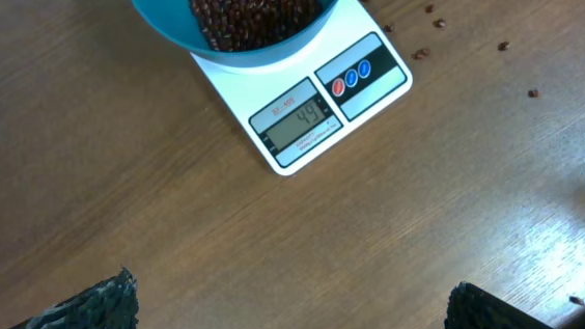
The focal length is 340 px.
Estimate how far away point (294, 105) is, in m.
0.303
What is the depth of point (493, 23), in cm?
32.5
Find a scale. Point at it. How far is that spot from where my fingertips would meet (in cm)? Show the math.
Where the fingertips would meet: pixel (294, 298), depth ≈ 9.5 cm
Scale: pixel (301, 100), depth ≈ 30.3 cm
Ahead = object depth - fingertip depth = 30.3 - 9.5 = 20.8 cm
Right of the fingertips ≈ 0.4 cm
Down from the fingertips ≈ -10.5 cm
Straight-line distance = sqrt(ahead^2 + right^2 + down^2) = sqrt(20.8^2 + 0.4^2 + (-10.5)^2) = 23.3 cm
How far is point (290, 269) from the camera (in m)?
0.310
